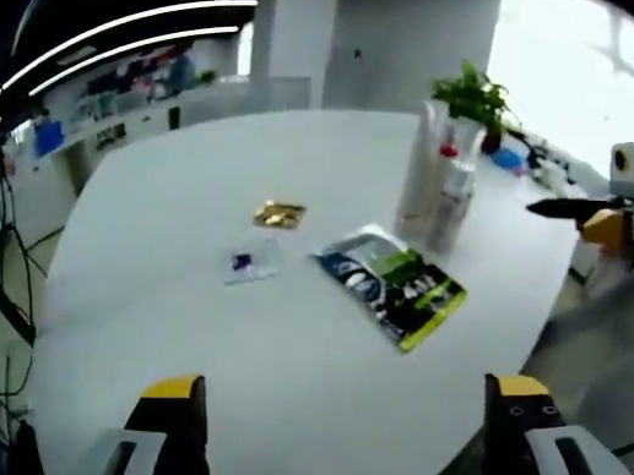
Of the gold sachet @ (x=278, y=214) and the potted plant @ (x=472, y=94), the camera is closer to the gold sachet.
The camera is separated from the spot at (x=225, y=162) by 54.0 centimetres.
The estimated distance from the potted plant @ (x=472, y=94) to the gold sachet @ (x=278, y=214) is 97.2 centimetres.
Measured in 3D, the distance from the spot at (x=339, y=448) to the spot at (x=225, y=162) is 55.7 centimetres.
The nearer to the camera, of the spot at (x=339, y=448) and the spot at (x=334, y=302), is the spot at (x=339, y=448).
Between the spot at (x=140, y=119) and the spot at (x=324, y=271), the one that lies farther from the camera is the spot at (x=140, y=119).
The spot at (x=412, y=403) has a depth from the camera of 16.5 centimetres.
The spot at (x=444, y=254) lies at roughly 32.1 centimetres from the camera.
